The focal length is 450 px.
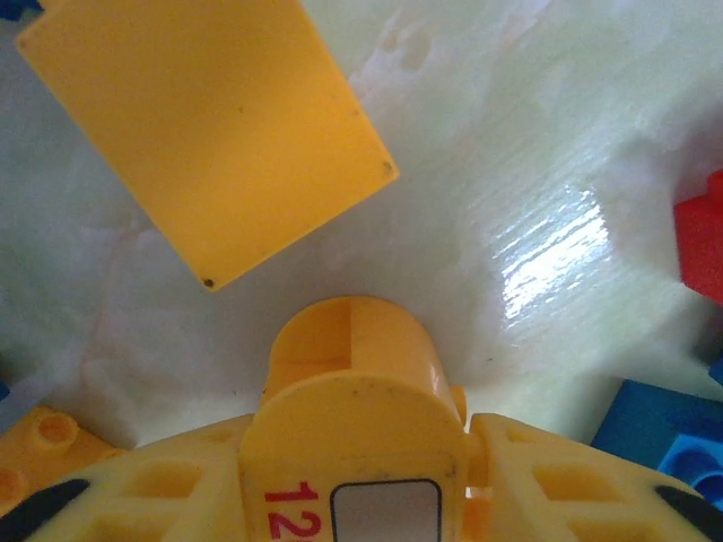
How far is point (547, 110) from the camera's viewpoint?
0.277ft

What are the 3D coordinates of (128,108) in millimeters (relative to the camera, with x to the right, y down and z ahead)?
(-29, -20, 55)

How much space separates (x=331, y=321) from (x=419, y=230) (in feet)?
0.085

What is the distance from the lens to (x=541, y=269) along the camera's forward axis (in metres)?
0.095

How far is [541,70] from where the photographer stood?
0.082 m

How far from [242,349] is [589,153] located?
0.084 meters

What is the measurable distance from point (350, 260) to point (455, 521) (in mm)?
53

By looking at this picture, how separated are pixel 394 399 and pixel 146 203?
0.152 feet

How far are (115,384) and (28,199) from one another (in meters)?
0.045

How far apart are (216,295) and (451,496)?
6.2 cm

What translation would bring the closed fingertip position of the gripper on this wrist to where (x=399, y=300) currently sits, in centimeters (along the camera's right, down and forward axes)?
(0.7, -2.3, 0.2)

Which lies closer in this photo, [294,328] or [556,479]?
[556,479]

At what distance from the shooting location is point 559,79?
0.083m

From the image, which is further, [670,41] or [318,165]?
[670,41]

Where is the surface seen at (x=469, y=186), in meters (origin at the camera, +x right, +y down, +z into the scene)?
(0.022, -0.017, 0.089)

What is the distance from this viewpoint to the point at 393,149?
0.087 meters

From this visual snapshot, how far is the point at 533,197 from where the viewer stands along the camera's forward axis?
90mm

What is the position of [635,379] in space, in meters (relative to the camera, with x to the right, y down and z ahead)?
(0.065, 0.026, 0.105)

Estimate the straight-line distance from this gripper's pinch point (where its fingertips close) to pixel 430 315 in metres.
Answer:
0.025

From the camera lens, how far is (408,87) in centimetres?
8.3

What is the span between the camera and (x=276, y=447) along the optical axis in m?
0.074

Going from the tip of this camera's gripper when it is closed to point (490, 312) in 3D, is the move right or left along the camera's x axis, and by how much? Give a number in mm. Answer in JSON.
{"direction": "right", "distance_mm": 28}

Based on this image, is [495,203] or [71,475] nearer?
[71,475]

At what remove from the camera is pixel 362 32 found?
8.0 cm
